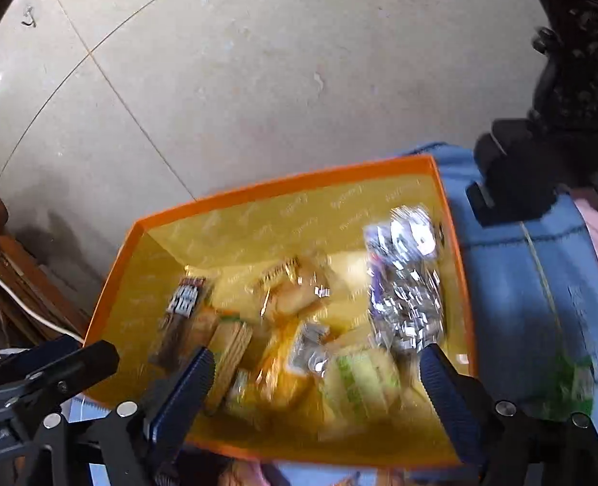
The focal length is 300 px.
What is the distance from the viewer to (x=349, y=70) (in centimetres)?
26.5

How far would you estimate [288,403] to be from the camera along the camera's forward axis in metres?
0.22

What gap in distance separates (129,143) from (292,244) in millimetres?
274

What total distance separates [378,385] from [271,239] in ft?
0.62

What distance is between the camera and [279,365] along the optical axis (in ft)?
0.76

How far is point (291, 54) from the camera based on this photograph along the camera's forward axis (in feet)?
0.84

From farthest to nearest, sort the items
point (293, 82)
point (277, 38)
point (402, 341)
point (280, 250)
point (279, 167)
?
1. point (279, 167)
2. point (280, 250)
3. point (293, 82)
4. point (277, 38)
5. point (402, 341)

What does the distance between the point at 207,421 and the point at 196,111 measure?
0.34 meters

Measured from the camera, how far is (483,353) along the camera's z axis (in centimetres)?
20.6

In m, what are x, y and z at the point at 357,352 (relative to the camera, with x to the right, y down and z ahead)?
(0.045, 0.085, 0.217)

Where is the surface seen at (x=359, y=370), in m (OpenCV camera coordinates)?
(0.046, 0.097, 0.209)

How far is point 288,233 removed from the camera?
0.32 metres

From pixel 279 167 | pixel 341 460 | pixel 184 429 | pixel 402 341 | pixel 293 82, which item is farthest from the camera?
pixel 279 167

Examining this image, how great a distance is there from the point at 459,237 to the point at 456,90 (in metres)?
0.16

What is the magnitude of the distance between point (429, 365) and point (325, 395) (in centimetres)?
14.4

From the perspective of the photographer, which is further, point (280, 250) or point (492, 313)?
point (280, 250)

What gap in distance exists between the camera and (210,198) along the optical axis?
289 mm

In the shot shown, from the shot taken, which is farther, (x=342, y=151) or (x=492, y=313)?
(x=342, y=151)

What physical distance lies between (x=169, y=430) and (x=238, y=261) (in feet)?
0.99

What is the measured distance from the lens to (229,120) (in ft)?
1.06

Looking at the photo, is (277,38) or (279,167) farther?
(279,167)

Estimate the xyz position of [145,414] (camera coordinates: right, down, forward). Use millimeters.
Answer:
(-46, 49, 68)

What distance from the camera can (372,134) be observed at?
322mm
